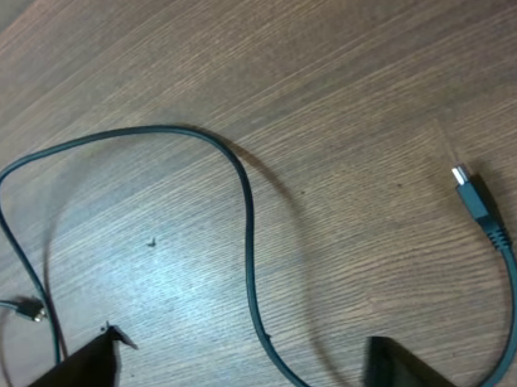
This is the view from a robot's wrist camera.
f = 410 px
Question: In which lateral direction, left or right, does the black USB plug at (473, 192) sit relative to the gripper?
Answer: right

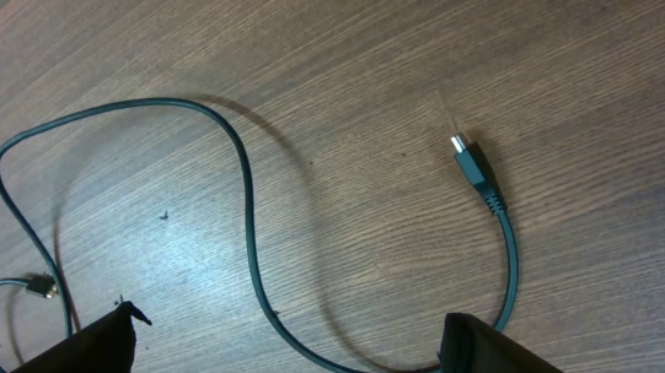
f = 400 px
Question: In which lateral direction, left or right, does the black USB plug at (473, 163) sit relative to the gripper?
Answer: right

